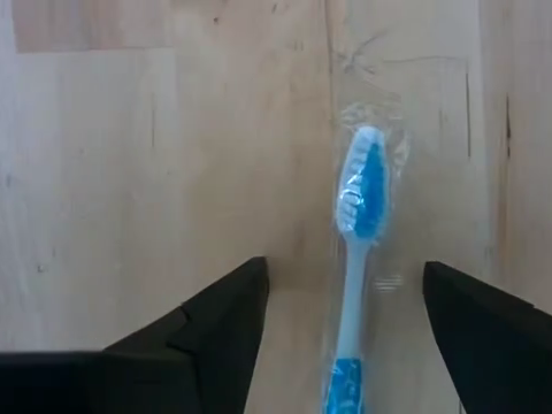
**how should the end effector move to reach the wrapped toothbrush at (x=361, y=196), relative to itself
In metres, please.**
right: 0.004 m, up: 0.024 m, forward: 0.002 m

